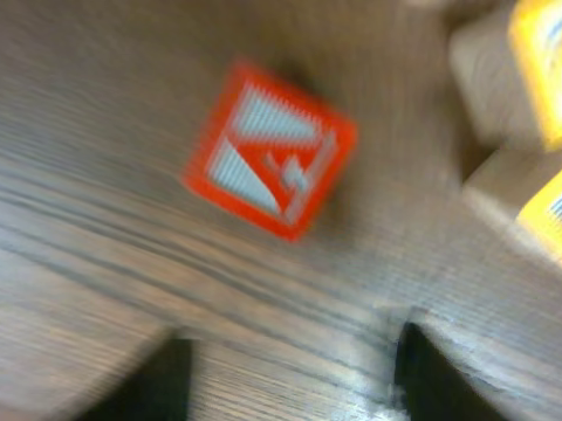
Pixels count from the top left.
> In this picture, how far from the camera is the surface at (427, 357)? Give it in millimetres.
74 mm
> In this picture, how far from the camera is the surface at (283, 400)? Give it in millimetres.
134 mm
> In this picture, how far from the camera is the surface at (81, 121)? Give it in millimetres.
112 mm
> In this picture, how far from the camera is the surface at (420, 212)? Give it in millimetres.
120 mm
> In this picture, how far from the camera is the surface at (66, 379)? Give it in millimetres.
132 mm
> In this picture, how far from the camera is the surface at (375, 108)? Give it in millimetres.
113 mm
